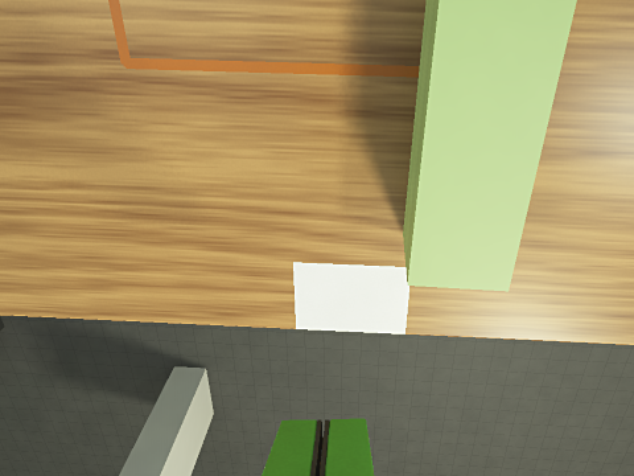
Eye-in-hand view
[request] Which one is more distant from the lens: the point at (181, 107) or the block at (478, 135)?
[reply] point at (181, 107)
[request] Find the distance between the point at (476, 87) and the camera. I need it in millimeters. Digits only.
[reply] 129
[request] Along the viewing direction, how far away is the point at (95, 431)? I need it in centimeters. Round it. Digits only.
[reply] 149
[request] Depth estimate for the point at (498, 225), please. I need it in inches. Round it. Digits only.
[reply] 6
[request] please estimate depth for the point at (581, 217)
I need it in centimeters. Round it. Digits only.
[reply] 18
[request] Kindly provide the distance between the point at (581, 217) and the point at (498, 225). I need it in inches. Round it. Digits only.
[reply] 2
